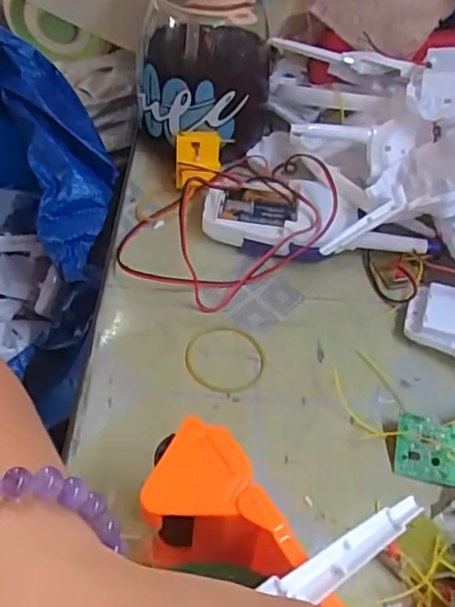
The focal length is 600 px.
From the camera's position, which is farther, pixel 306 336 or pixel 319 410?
pixel 306 336

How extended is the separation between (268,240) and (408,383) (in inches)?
5.26

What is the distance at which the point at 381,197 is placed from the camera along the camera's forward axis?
393 mm

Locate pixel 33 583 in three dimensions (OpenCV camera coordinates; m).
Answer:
(-0.044, 0.063, 0.139)

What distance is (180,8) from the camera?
0.428 m

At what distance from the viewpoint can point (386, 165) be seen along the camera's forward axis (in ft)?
1.392

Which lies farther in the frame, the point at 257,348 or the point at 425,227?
the point at 425,227

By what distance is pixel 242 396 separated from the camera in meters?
0.358

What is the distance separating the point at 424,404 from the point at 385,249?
12.0 cm

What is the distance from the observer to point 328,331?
39.7cm

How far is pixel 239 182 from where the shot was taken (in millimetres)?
455

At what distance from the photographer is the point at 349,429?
0.350m

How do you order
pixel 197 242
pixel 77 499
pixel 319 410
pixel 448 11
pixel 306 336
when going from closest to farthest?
pixel 77 499
pixel 319 410
pixel 306 336
pixel 197 242
pixel 448 11

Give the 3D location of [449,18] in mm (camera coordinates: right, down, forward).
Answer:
(183, -234, 491)

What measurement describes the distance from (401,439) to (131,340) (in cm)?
16.9

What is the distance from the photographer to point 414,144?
1.366 feet

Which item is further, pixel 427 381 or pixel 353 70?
pixel 353 70

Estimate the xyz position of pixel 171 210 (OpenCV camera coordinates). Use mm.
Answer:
(-43, -71, 460)

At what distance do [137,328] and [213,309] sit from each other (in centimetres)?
5.2

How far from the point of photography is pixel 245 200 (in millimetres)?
445

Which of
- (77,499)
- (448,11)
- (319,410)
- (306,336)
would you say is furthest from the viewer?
(448,11)

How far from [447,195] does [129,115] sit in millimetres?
414

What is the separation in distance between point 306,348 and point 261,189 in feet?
0.429
